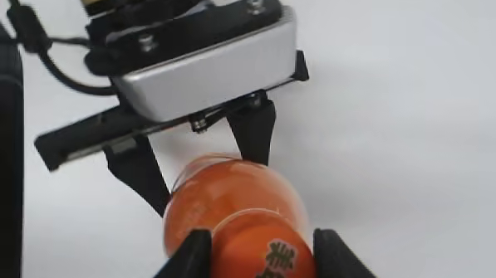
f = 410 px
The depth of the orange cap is 4.1 inches.
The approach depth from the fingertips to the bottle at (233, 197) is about 1.0 inches.
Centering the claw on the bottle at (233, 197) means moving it 0.4 inches to the left and 0.3 inches up.
